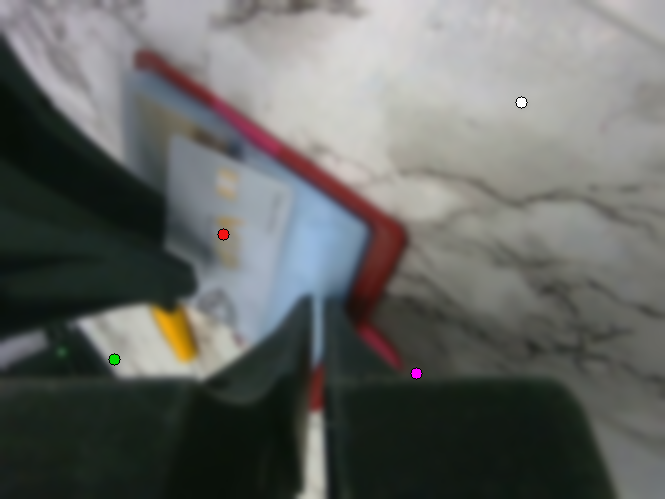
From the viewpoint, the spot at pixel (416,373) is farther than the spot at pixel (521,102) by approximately 1.9 inches.
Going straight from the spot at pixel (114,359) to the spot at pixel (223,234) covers 12.4 inches.
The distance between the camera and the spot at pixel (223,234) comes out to 6.6 inches.
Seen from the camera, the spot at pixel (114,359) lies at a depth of 15.9 inches.
